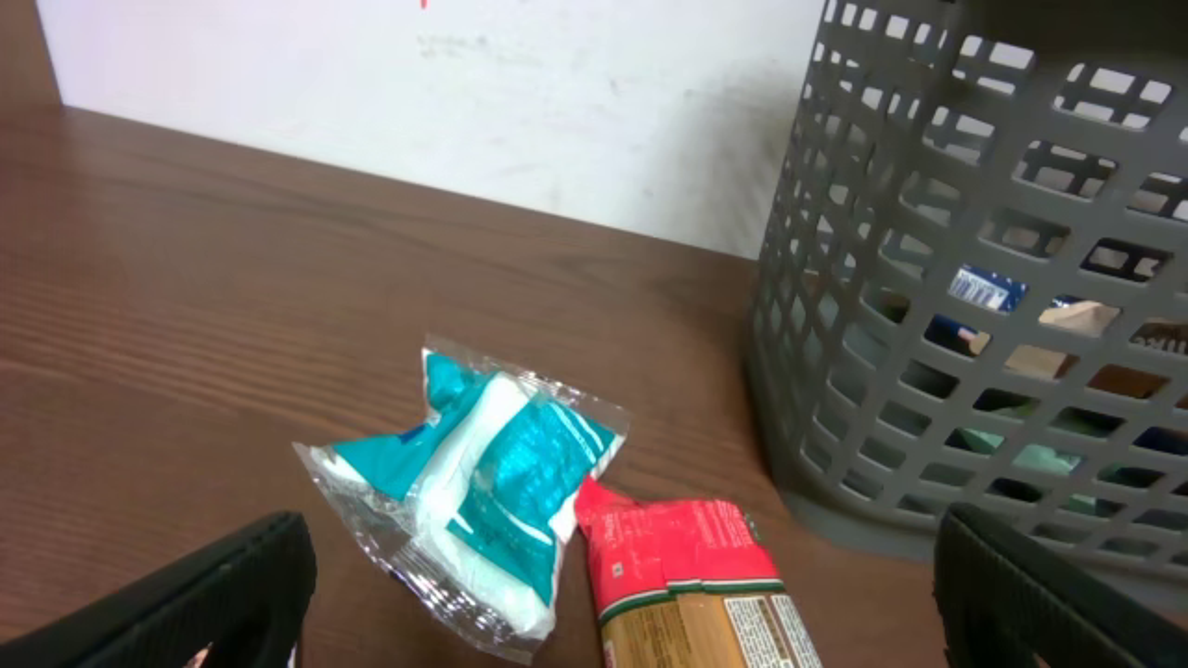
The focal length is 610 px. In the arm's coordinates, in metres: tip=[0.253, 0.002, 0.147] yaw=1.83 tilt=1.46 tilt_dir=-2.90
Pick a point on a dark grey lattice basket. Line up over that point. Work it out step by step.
Dark grey lattice basket: at (995, 167)
Where the gripper would land: below the picture
Gap right in the picture ≈ 0.123 m
Gap up in the picture ≈ 0.132 m
Picture right, in the arm's axes = (cos(yaw), sin(yaw)) = (cos(1.83), sin(1.83)) = (-0.256, 0.967)
Picture up, in the arm's axes = (-sin(yaw), cos(yaw)) = (-0.967, -0.256)
Move = gap right × picture right + gap up × picture up = 0.123 × (-0.256, 0.967) + 0.132 × (-0.967, -0.256) = (-0.159, 0.085) m
Target = tip + move = (0.253, 0.002) + (-0.159, 0.085) = (0.094, 0.087) m
Length of the move = √((-0.159)² + 0.085²) = 0.180 m
Lined up already (within 0.02 m)? 0.180 ≥ 0.02, so no
